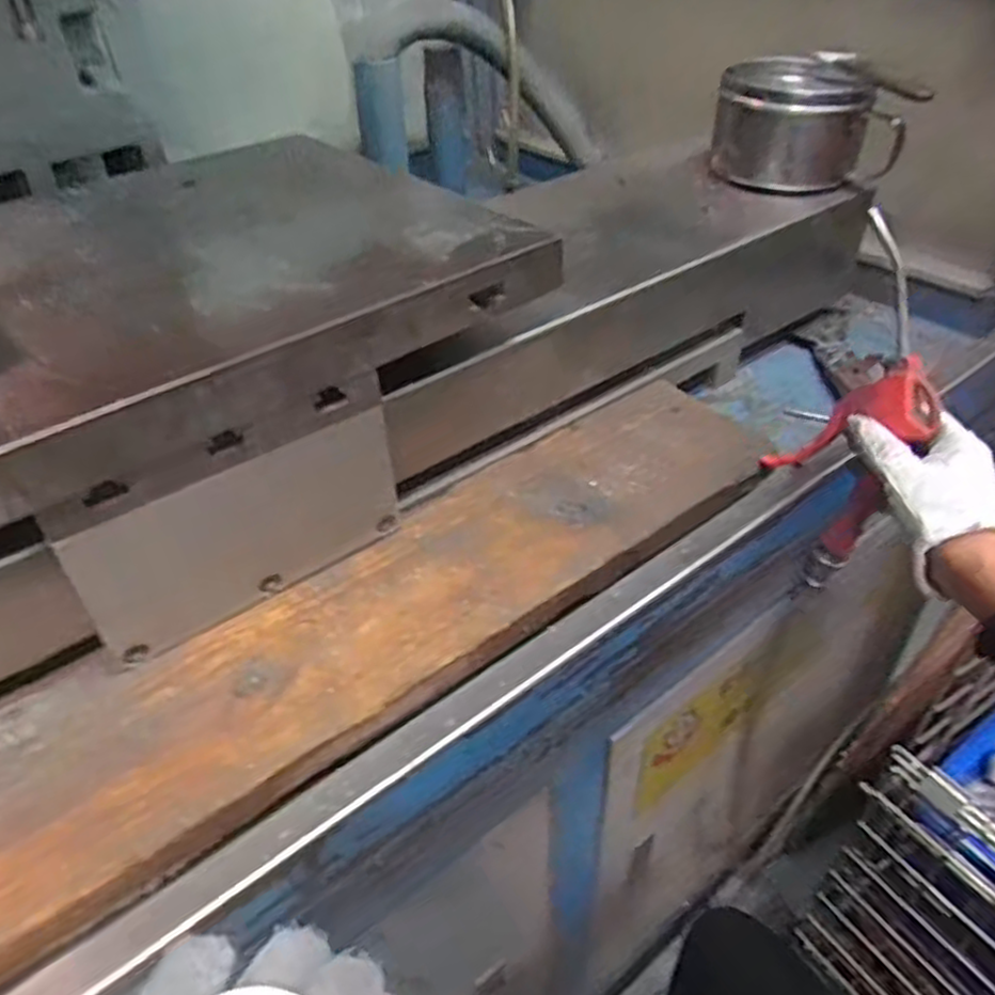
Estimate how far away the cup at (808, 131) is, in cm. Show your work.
Endpoints: (716, 101), (931, 99)
Real size ≈ 19.8 cm
Size in pixels = √((931 - 716)² + (101 - 99)²) = 215 px
Focal length ≈ 780 px
Depth = focal length × real size / size in pixels = 780 × 19.8 / 215 = 71.8 cm
